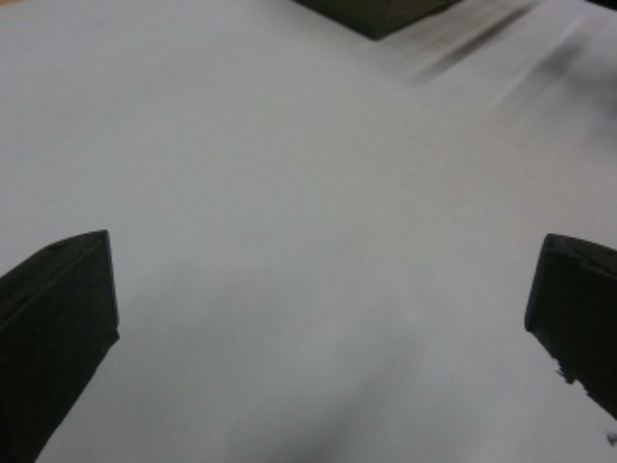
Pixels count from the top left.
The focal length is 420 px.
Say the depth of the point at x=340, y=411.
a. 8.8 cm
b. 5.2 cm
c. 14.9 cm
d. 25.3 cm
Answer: c. 14.9 cm
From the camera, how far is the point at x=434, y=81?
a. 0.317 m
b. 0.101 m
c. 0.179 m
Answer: a. 0.317 m
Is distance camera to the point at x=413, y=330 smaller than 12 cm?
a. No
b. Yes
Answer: a. No
